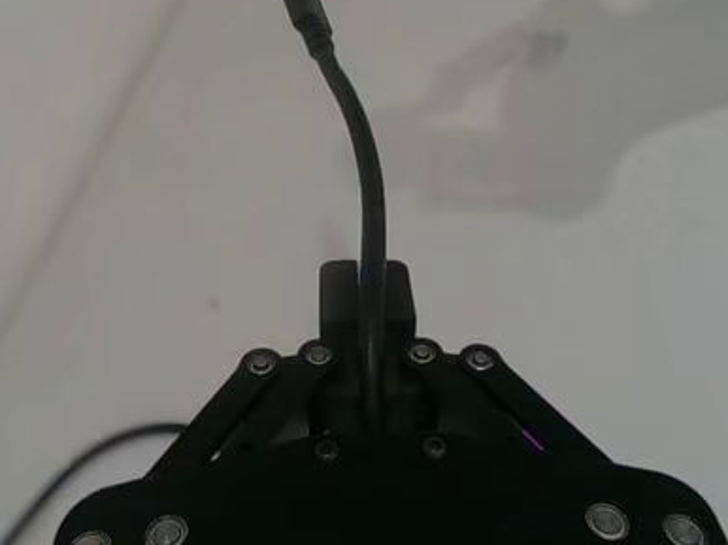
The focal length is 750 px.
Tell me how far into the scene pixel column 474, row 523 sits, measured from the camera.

From the lens, pixel column 474, row 523 is about 10.5 centimeters away.

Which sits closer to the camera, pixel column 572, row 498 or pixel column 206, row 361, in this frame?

From the camera's viewpoint, the closer of pixel column 572, row 498 and pixel column 206, row 361 is pixel column 572, row 498.

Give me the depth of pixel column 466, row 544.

The distance from the camera to pixel column 466, row 544 is 10.2 centimeters.

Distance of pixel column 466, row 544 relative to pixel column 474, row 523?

The distance separating pixel column 474, row 523 and pixel column 466, row 544 is roughly 0.4 centimeters.

